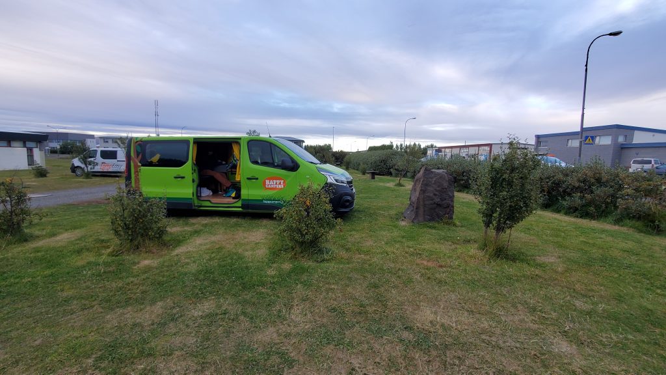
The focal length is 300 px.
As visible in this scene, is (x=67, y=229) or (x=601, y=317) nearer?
(x=601, y=317)

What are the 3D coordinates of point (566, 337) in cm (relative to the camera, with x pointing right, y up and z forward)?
(206, -132, 265)

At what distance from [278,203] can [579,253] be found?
5648 mm

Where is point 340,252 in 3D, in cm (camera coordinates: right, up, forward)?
(12, -102, 474)

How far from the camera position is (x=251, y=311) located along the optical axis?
2.99 meters

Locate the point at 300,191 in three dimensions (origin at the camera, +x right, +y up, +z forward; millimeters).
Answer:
(-509, -55, 4668)

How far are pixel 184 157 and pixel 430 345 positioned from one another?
6.50 m

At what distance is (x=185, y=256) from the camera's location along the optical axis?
14.8 feet

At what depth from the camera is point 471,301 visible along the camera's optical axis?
10.7 feet

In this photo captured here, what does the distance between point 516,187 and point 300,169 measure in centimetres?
409

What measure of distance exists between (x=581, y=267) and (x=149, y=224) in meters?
6.47

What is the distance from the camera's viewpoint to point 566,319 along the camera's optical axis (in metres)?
2.95

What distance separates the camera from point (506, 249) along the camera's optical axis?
4.67 meters

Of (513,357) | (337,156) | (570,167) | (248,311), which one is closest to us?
(513,357)

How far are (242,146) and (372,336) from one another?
17.5 feet

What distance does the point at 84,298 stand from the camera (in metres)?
3.23

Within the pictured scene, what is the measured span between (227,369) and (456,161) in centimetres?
1639

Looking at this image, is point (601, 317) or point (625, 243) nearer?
point (601, 317)

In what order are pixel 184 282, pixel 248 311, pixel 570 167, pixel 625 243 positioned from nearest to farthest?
1. pixel 248 311
2. pixel 184 282
3. pixel 625 243
4. pixel 570 167

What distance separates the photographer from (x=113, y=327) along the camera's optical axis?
271 centimetres

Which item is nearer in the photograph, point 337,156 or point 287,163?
point 287,163

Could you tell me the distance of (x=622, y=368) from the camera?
227 cm

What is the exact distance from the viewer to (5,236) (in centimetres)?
502
